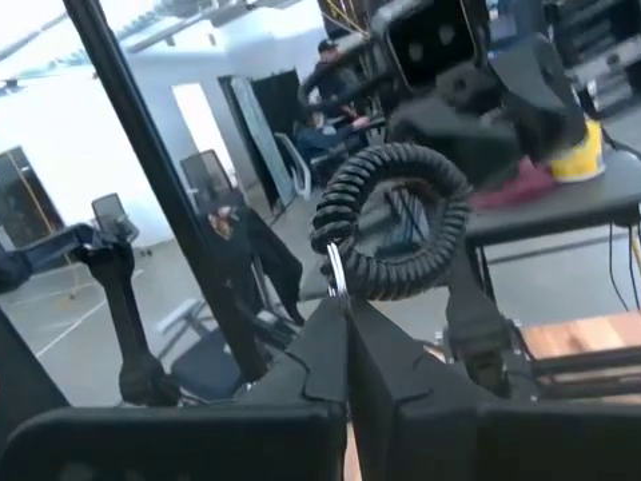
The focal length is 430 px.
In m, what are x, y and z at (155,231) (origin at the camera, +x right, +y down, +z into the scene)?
(-2.067, -0.108, 5.315)

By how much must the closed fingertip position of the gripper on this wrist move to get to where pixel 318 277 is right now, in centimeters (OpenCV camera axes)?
(-1.3, 8.0, 105.5)

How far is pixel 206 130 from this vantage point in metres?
5.351

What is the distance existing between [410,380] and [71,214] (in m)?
6.014

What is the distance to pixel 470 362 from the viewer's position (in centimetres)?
64.8

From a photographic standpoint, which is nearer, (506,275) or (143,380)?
(143,380)

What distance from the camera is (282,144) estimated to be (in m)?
4.654

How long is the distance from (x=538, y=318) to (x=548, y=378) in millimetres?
1616

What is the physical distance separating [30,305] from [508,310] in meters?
5.247

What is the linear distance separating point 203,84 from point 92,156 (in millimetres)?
1592

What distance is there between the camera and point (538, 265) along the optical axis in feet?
8.322

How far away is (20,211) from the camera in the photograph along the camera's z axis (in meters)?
4.778

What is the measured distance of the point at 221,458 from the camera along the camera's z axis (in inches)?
1.38

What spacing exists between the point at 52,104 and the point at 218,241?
13.885ft

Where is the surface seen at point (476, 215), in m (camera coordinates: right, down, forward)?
(0.343, -0.055, 0.972)

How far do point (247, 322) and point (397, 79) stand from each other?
0.516 metres

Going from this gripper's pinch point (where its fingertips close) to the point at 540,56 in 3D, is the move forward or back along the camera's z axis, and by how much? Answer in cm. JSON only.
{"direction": "forward", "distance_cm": 10.2}

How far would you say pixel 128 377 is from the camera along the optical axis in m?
0.790

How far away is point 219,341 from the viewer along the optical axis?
6.995ft

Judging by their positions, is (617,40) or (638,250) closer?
(617,40)

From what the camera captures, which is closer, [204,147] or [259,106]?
[259,106]

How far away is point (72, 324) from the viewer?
418.2 cm

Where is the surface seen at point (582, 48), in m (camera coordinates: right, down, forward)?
(0.141, -0.103, 0.237)

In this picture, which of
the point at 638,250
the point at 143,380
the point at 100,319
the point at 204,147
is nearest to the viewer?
the point at 143,380

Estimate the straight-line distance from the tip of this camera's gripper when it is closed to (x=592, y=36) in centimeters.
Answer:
22.7

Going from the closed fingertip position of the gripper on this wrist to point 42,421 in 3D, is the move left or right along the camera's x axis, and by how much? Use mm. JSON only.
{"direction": "left", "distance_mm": 28}

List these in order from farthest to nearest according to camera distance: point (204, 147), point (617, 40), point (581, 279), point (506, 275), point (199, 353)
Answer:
point (204, 147)
point (506, 275)
point (581, 279)
point (199, 353)
point (617, 40)
